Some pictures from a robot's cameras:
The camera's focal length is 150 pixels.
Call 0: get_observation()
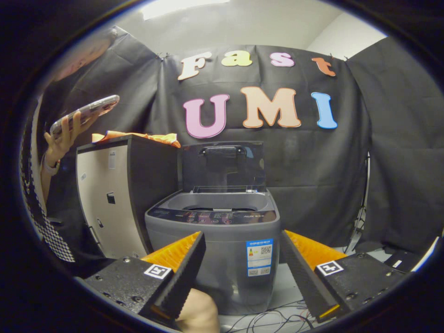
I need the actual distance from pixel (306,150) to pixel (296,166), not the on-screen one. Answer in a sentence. A string stretched from pixel (306,150) to pixel (296,166) would measure 12.3 cm.
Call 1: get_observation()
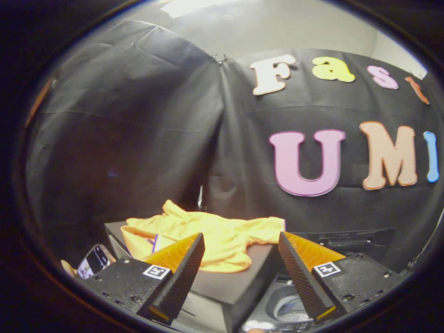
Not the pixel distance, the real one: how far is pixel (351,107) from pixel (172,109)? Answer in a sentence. The 3D distance between pixel (351,107) and pixel (172,109) comes to 75.8 cm.
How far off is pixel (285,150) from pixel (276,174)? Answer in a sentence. A string stretched from pixel (276,174) to pixel (285,150) would measure 12.6 cm.
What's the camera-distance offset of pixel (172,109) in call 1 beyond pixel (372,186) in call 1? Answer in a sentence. Pixel (172,109) in call 1 sits deeper in the scene than pixel (372,186) in call 1, by 24.0 cm.
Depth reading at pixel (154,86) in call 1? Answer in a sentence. Looking through the camera, pixel (154,86) in call 1 is about 51.8 cm away.
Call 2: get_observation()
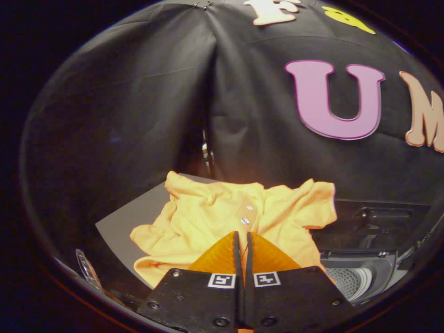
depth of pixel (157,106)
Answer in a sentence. The distance between the lens and pixel (157,106) is 38.5 cm.
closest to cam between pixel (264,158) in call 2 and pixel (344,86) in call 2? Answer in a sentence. Of pixel (264,158) in call 2 and pixel (344,86) in call 2, the camera is closer to pixel (344,86) in call 2.
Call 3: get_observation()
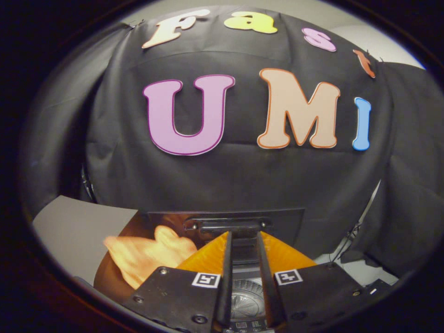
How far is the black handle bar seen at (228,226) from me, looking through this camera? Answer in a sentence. The distance from the camera to the black handle bar seen at (228,226) is 28.0 cm.
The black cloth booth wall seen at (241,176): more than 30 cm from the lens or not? Yes
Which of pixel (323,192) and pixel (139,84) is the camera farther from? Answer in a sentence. Of pixel (323,192) and pixel (139,84), the one sitting further away is pixel (323,192).
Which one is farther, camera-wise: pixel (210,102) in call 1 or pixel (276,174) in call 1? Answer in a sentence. Between pixel (210,102) in call 1 and pixel (276,174) in call 1, the object deeper in the scene is pixel (210,102) in call 1.
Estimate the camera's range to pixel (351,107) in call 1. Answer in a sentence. Seen from the camera, pixel (351,107) in call 1 lies at a depth of 40.9 cm.
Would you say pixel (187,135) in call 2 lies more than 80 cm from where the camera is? No
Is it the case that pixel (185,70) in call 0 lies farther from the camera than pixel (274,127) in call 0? Yes
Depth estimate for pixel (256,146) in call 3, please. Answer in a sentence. Measured from the camera, pixel (256,146) in call 3 is 46.5 cm away.
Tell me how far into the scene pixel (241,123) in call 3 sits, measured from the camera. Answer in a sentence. The estimated depth of pixel (241,123) in call 3 from the camera is 43.6 cm.
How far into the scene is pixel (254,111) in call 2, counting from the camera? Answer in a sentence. The camera is separated from pixel (254,111) in call 2 by 49.7 cm.
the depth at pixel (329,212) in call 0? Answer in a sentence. Pixel (329,212) in call 0 appears at a camera distance of 74.0 cm.
